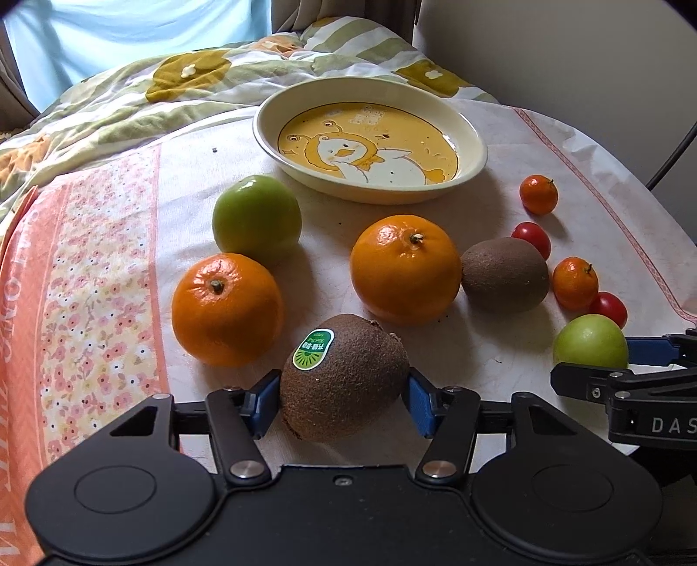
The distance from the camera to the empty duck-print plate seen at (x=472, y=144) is 24.6 cm.
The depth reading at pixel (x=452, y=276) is 16.0 cm.
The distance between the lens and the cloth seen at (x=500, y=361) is 17.7 cm.
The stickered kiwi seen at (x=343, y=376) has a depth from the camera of 12.0 cm.
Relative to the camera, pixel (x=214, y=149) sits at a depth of 25.8 cm.
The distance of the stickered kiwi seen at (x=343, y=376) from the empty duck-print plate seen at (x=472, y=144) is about 23.8 cm.
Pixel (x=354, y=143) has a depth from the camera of 26.1 cm.
